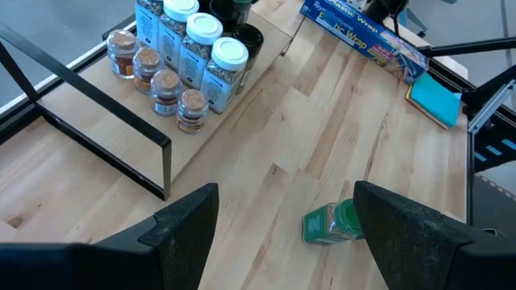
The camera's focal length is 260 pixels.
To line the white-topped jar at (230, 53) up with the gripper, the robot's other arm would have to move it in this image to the right.
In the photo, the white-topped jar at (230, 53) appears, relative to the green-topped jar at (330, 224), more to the left.
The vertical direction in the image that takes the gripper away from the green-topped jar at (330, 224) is up.
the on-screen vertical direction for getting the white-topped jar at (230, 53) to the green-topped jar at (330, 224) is down
